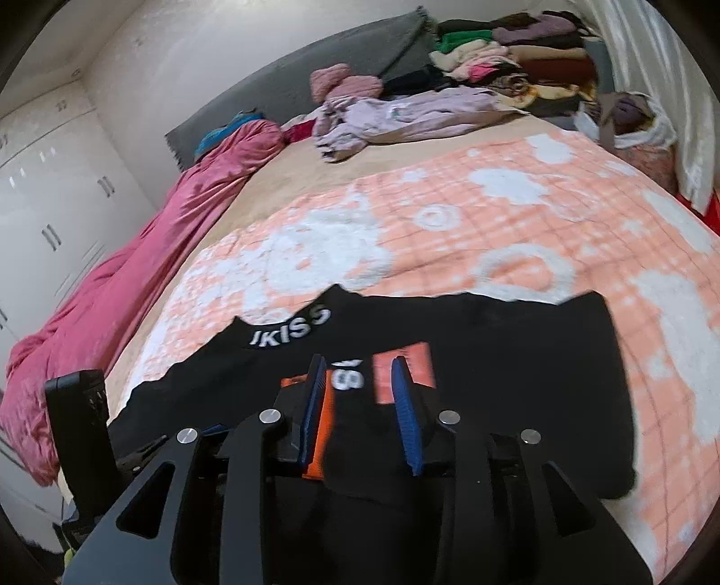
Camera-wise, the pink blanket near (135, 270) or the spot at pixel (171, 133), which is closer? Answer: The pink blanket near (135, 270) is nearer the lens.
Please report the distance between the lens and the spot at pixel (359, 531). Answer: The camera is 12.9 cm from the spot at pixel (359, 531).
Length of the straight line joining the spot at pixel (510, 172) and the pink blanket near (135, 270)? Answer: Roughly 91.3 cm.
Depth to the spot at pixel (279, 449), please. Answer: Somewhere near 6.5 cm.
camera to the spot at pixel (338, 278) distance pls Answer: That's 32.5 cm.
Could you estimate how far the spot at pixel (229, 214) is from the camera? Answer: It's roughly 82.4 cm from the lens.
